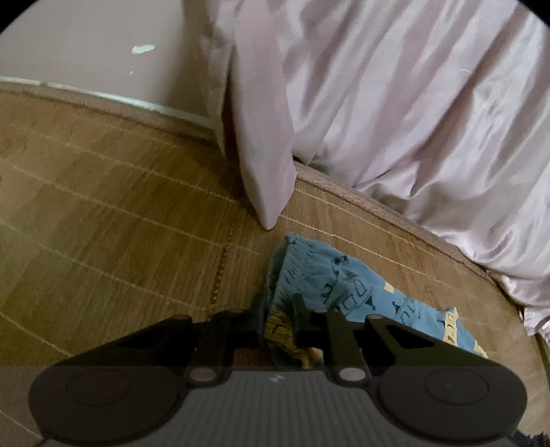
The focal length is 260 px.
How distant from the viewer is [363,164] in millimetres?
404

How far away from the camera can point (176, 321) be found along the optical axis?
0.084 meters

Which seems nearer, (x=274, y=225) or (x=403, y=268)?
(x=274, y=225)

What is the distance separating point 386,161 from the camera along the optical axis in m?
0.399

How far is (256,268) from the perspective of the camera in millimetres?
211

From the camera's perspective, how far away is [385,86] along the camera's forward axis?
1.002 ft

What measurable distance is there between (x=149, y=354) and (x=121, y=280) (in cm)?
11.1

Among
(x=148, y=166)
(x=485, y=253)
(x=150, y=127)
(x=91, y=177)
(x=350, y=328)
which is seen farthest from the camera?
(x=485, y=253)

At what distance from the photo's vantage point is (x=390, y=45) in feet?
0.837

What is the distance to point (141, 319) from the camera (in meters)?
0.140

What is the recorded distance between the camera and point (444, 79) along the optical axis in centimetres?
29.7

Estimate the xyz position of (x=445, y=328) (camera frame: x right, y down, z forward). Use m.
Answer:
(0.210, 0.115, 0.252)

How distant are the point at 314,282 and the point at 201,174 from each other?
17.0 cm

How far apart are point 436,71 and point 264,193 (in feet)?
1.216

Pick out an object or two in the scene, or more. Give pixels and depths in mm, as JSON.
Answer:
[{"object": "pants", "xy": [330, 275], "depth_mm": 202}]

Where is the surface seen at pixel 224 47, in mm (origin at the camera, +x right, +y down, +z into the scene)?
(-37, -133, 137)

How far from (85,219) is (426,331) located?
1.149 feet

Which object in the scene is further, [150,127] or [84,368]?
[150,127]
